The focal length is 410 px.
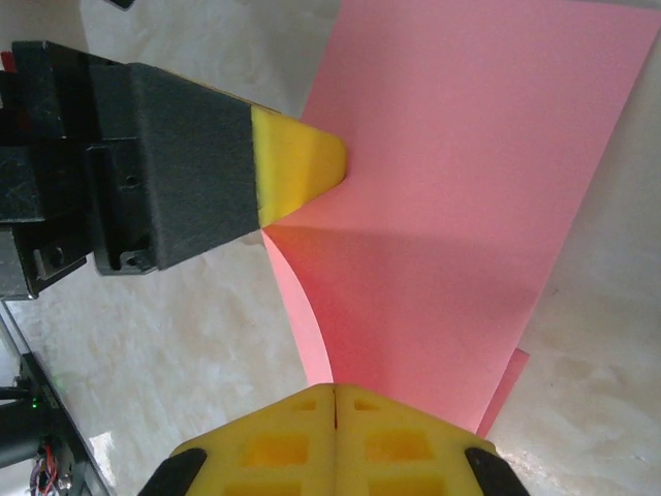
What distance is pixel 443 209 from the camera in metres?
0.15

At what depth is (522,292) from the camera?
13.0cm

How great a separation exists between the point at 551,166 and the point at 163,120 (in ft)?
0.38

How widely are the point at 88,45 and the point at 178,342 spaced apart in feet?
0.93

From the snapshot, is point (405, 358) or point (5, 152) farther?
point (405, 358)

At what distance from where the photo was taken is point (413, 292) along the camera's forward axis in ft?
0.51

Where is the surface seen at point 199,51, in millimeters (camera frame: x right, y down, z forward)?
(-80, -123, 245)

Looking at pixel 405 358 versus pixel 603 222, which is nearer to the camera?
pixel 603 222

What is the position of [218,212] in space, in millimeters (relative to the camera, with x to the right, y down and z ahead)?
(-34, -12, 121)

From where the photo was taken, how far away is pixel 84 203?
11.8cm

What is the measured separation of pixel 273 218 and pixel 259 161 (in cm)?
1.8

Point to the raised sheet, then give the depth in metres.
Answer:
(454, 207), 0.144 metres

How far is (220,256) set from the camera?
0.24m

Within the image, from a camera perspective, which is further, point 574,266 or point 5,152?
point 574,266

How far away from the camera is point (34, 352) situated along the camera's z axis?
49.3 centimetres

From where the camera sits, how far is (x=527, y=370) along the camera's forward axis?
13.0cm

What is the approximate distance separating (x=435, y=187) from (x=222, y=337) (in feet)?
0.50

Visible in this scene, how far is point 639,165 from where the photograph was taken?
11.0 cm
